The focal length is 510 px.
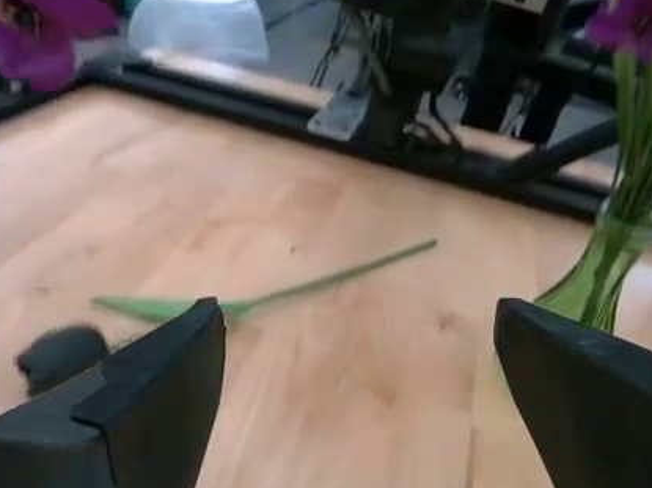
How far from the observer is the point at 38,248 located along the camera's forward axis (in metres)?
0.37

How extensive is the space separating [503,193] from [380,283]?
0.717 ft

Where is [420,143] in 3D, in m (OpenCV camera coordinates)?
(0.106, -0.114, 0.577)

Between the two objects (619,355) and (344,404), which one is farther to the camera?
(344,404)

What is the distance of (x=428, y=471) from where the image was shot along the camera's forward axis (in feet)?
0.91

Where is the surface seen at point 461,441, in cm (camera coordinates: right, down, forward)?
(7.8, 11.4, 29.5)

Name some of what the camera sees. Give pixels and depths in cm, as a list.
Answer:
- loose green stem [277, 294]: 36.9 cm

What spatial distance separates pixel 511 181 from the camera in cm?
53.6

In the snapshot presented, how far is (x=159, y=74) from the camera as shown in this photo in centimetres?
63.8

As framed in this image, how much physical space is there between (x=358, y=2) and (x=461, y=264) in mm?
244

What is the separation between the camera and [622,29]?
0.16 meters

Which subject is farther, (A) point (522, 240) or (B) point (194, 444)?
(A) point (522, 240)

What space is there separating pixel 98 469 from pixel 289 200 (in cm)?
42.4

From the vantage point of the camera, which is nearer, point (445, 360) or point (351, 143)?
point (445, 360)

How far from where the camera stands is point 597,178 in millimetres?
616

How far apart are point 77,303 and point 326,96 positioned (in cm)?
46.1

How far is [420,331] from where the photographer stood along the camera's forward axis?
1.192 feet

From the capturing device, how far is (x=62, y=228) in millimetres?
388
